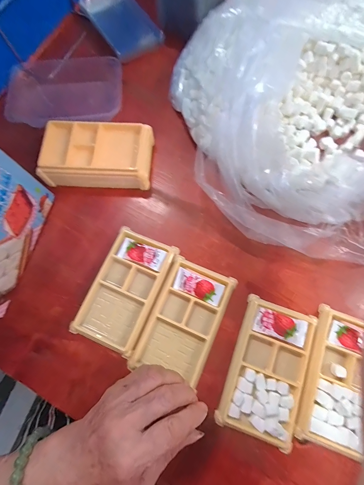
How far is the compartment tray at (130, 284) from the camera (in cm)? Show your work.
Edges: (147, 238), (98, 343)
Real size ≈ 13.9 cm
Apparent size = √((147 - 98)² + (343 - 238)²) = 116 px
Focal length ≈ 250 px
Depth = focal length × real size / apparent size = 250 × 13.9 / 116 = 30.0 cm
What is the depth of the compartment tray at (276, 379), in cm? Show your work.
Edges: (289, 309), (252, 436)
Real size ≈ 14.4 cm
Apparent size = √((289 - 252)² + (436 - 309)²) = 132 px
Depth = focal length × real size / apparent size = 250 × 14.4 / 132 = 27.3 cm
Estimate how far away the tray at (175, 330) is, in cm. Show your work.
Edges: (179, 255), (132, 370)
Real size ≈ 14.3 cm
Apparent size = √((179 - 132)² + (370 - 255)²) = 124 px
Depth = focal length × real size / apparent size = 250 × 14.3 / 124 = 28.8 cm
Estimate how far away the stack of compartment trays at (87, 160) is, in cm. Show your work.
Edges: (39, 152), (151, 157)
Real size ≈ 15.3 cm
Apparent size = √((151 - 39)² + (157 - 152)²) = 112 px
Depth = focal length × real size / apparent size = 250 × 15.3 / 112 = 34.2 cm
